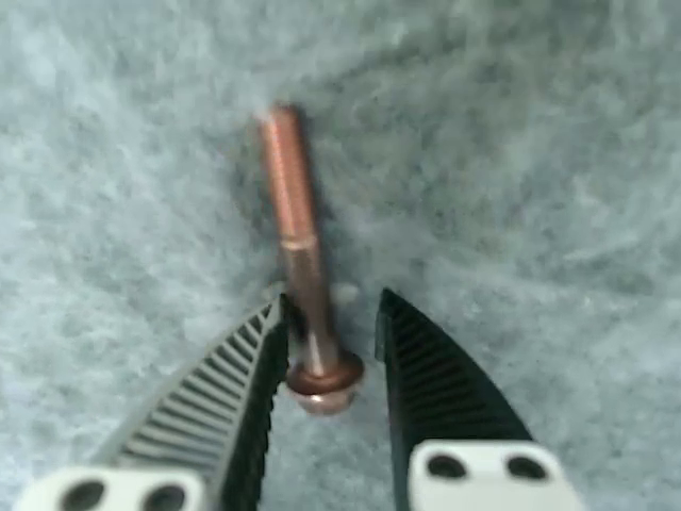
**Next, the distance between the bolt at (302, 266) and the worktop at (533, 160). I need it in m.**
0.058 m

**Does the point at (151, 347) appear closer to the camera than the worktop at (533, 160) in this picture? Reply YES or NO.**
NO

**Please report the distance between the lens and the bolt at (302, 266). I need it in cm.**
11.8 cm

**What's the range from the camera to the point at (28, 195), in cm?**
11.6 cm

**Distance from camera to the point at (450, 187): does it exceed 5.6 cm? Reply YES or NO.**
YES

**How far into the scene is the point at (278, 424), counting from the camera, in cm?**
14.7 cm

